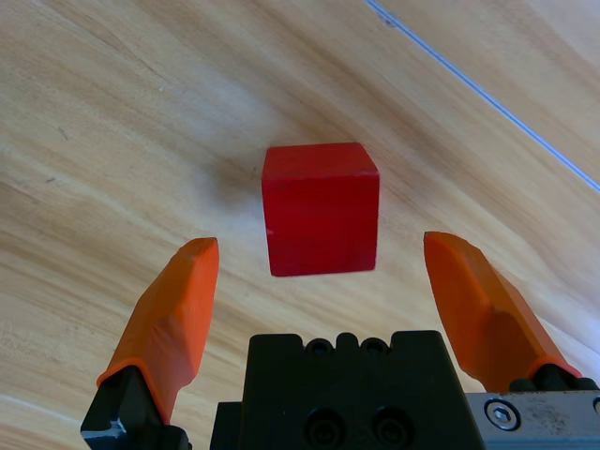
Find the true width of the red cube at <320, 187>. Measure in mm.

~39mm

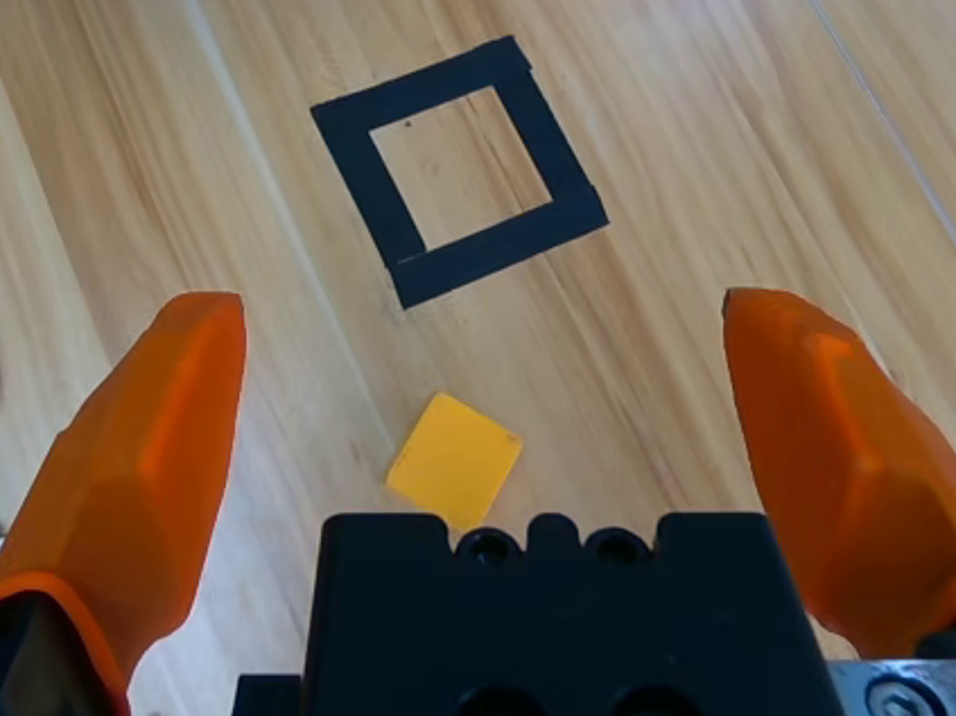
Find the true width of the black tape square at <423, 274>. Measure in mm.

~101mm

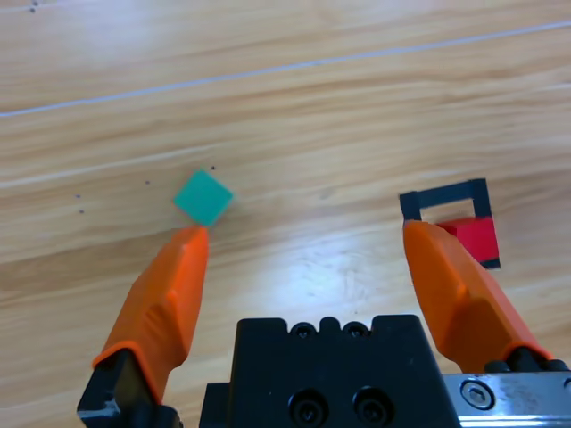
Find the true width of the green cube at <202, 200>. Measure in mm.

~42mm

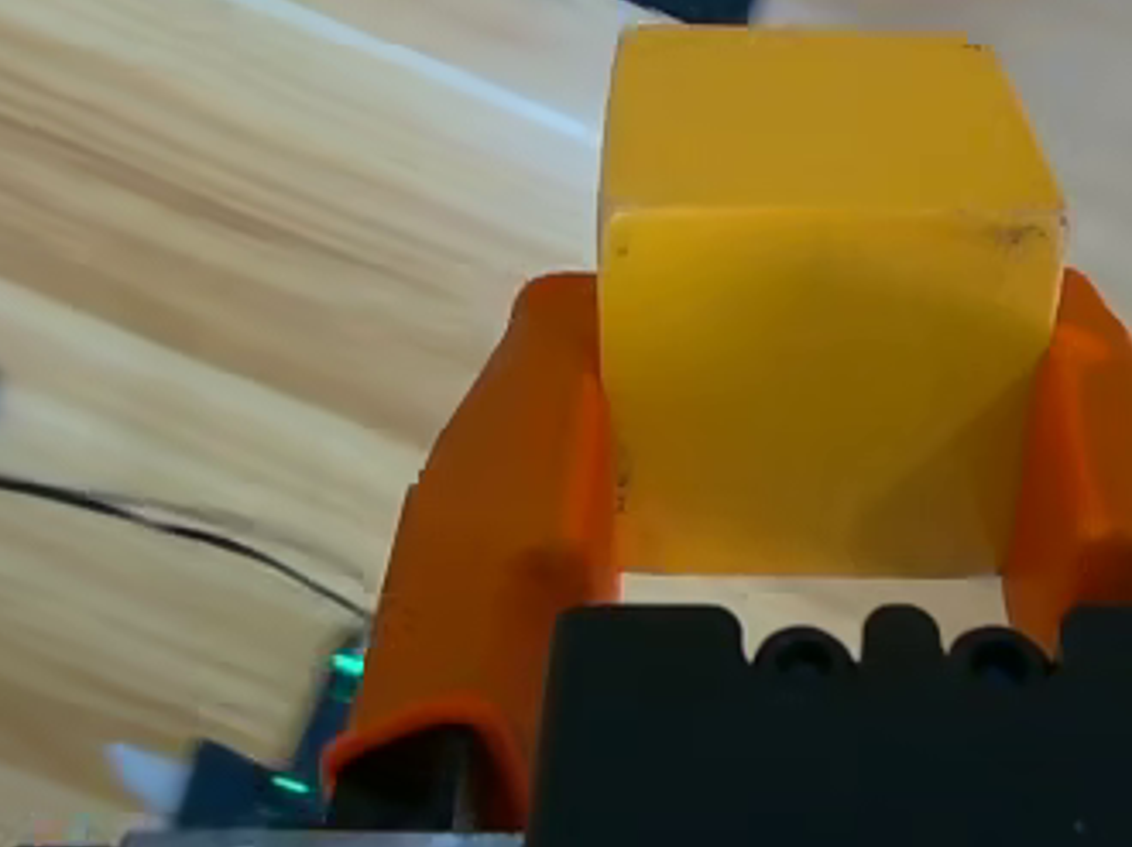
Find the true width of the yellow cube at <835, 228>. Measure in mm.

~40mm

